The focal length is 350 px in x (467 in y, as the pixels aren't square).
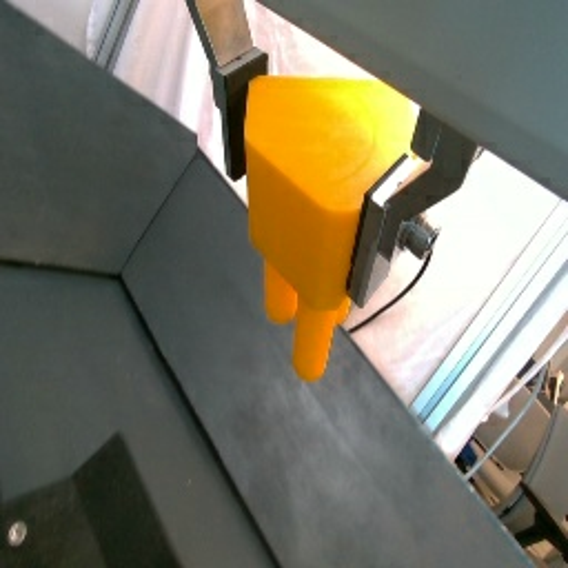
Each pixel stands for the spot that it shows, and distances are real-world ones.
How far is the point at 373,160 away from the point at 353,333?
454 mm

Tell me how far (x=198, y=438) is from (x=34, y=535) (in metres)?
0.180

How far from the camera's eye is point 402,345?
521 mm

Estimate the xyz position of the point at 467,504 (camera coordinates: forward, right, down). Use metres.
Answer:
(0.379, 0.209, 0.181)

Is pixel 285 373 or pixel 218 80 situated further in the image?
pixel 285 373

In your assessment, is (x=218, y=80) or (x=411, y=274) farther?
(x=411, y=274)

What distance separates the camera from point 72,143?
419 mm

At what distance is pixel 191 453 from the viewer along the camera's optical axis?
371mm

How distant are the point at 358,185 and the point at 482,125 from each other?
0.050m

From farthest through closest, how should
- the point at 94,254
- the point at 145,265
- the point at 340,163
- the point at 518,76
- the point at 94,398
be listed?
the point at 145,265 → the point at 94,254 → the point at 94,398 → the point at 340,163 → the point at 518,76

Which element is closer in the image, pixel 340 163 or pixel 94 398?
pixel 340 163

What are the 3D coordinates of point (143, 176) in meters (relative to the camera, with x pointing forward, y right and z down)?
(0.509, -0.197, -0.122)

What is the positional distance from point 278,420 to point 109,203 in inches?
12.11

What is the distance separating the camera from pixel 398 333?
52.6cm

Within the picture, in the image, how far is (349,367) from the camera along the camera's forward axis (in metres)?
0.443

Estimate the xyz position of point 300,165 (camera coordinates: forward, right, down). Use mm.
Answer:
(119, 8, -31)

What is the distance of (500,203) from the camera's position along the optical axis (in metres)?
0.479

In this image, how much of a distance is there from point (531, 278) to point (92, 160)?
22.63 inches

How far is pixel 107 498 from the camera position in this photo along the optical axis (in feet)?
0.851

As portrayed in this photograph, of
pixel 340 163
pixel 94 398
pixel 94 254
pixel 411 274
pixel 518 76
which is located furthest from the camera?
pixel 411 274

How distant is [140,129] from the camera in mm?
505

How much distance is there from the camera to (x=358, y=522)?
0.363 meters

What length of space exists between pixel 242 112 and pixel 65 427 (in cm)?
26.6
